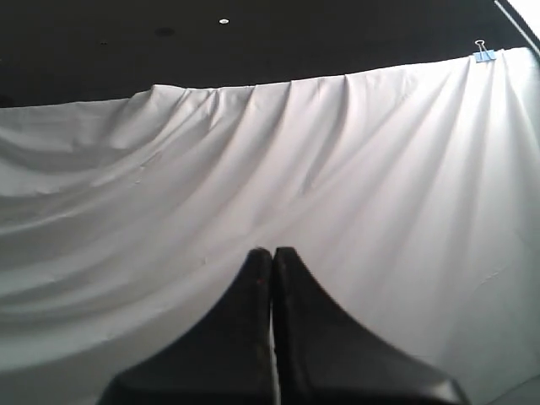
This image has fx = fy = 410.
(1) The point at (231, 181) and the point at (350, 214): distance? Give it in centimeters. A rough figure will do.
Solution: Estimated: 30 cm.
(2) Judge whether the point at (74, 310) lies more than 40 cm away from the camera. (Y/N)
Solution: Y
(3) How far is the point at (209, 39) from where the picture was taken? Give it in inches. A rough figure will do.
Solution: It's about 58 in away.
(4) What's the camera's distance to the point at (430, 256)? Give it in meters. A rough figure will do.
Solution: Approximately 1.01 m.
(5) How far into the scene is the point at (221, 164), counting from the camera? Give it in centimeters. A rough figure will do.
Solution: 101 cm or so.
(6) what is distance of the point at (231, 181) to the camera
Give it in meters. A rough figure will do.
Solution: Its depth is about 1.02 m.
